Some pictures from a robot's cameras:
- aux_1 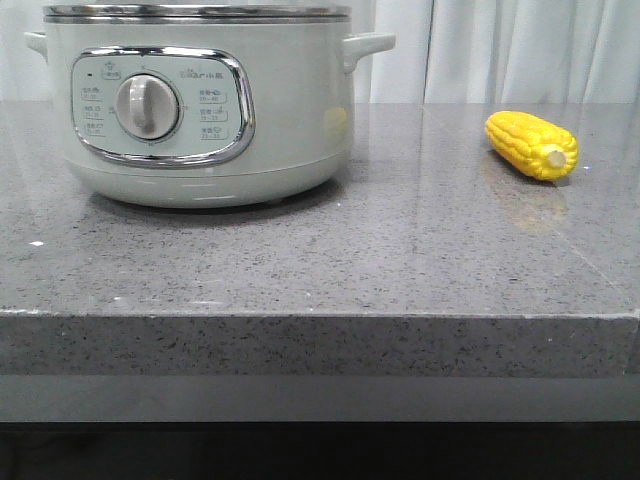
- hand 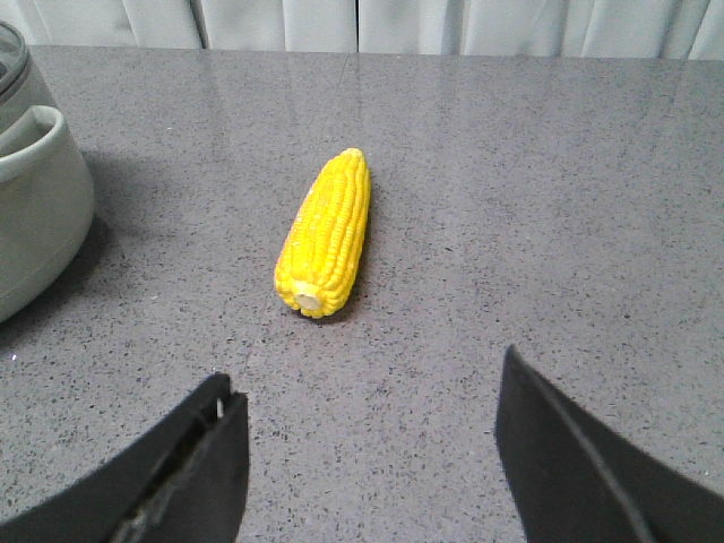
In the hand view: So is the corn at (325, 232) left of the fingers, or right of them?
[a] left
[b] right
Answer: [a]
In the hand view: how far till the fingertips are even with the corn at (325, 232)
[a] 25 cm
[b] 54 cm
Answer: [a]
